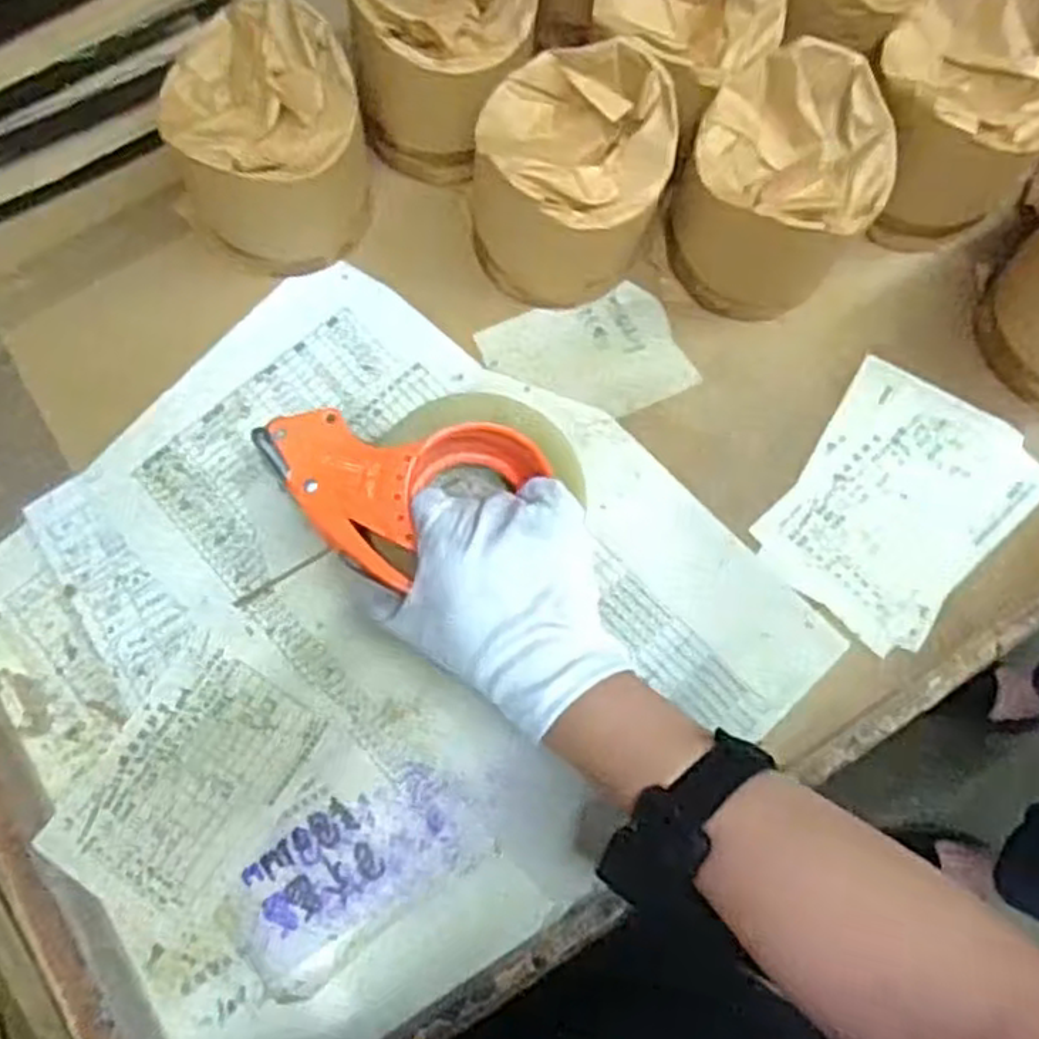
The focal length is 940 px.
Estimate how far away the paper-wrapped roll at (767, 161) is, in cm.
52.2
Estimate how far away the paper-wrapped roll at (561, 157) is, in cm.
52.4
